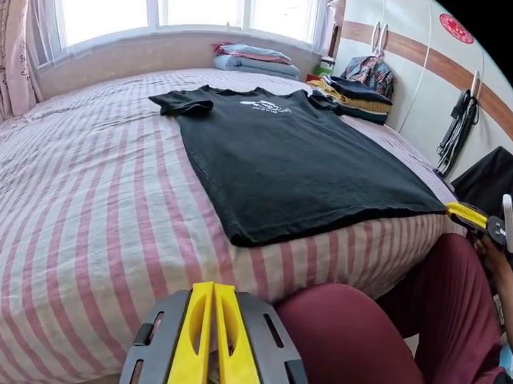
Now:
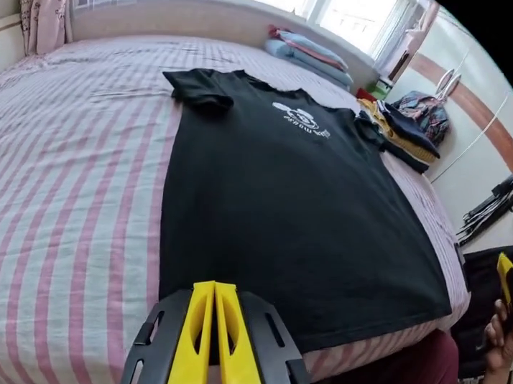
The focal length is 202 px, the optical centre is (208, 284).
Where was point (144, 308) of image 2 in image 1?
[203, 221]
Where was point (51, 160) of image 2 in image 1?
[82, 167]
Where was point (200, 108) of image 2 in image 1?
[190, 113]
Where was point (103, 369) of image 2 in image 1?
[180, 271]
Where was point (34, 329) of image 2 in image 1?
[107, 255]
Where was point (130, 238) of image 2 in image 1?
[176, 188]
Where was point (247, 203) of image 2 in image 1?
[251, 156]
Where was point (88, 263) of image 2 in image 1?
[148, 205]
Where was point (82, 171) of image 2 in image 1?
[115, 166]
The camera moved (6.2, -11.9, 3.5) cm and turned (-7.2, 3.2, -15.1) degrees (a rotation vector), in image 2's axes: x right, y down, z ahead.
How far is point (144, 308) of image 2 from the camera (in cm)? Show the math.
Match in image 1: (203, 221)
Lens distortion: small
Without the rotation = (203, 221) rotated by (7.2, -3.2, 15.1) degrees = (212, 192)
Parallax in y = 192 − 308 = -116 px
Pixels from centre = 192 − 284 = -92 px
Depth = (focal length × move down − pixels from centre × move ahead) / parallax = (202 × (-11.9) − (-92) × 3.5) / (-116) = (-2403.8 − (-322)) / (-116) = -2081.8 / (-116) = 17.9 cm
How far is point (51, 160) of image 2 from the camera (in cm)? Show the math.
Match in image 1: (82, 167)
Lens distortion: too large to triangulate
Depth ≈ 21.7 cm
